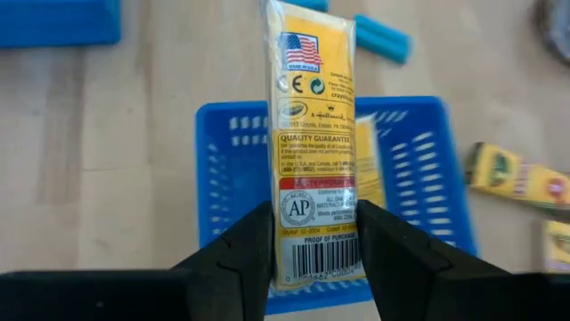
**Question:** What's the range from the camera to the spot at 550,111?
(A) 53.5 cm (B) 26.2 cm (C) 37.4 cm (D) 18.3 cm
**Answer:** B

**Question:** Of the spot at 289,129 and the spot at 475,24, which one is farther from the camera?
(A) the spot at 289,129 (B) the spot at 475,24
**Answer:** B

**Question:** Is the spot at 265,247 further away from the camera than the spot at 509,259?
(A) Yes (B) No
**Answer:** B

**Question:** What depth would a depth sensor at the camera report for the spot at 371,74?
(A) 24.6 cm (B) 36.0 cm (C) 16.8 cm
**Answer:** A

